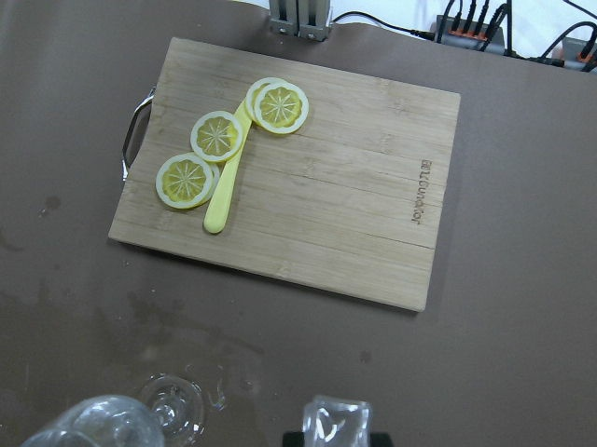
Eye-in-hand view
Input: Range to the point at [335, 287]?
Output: 42.9 cm
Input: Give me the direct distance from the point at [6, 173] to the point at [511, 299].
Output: 56.0 cm
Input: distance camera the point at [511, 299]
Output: 43.7 cm
